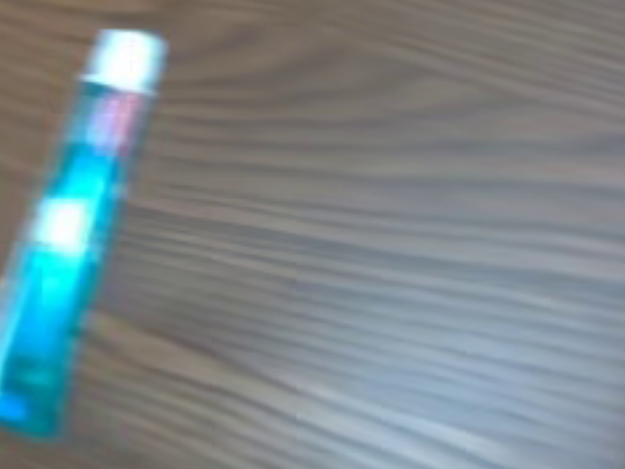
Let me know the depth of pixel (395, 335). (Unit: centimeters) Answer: about 31cm
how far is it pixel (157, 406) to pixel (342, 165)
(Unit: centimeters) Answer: about 11cm
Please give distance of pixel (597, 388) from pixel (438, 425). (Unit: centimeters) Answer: about 5cm
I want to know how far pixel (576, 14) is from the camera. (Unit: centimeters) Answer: about 34cm
